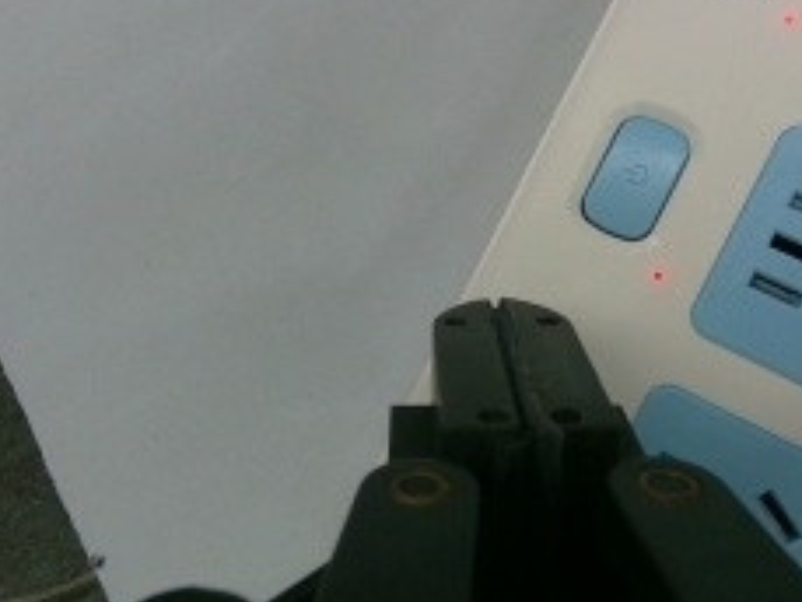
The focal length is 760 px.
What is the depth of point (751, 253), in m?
0.110
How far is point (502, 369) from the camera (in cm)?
8.6
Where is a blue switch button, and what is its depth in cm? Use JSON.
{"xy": [642, 162], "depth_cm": 11.4}
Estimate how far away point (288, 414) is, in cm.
15.3
